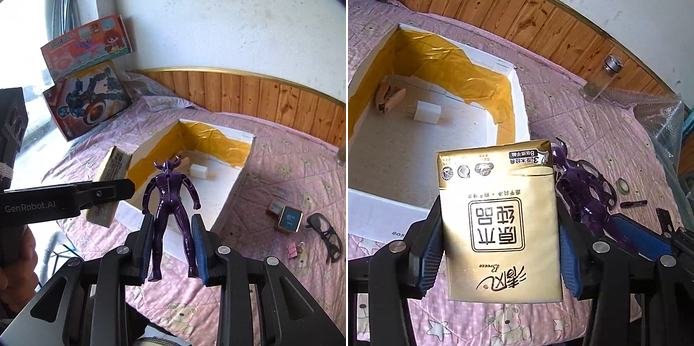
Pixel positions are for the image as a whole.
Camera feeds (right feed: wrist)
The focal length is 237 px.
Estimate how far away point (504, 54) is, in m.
0.722
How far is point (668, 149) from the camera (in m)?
0.979
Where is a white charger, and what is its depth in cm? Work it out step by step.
Position in the image: (427, 111)
Endpoints: (415, 110), (440, 115)
Size in pixels = √((440 − 415)² + (115 − 110)²) = 25 px
Physical size ≈ 4.2 cm
Depth = focal length × physical size / size in pixels = 237 × 4.2 / 25 = 39.8 cm
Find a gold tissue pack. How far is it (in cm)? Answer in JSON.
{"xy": [499, 256], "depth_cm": 9.2}
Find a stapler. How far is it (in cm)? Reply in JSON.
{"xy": [390, 99], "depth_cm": 35.8}
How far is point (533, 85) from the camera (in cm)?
67.5
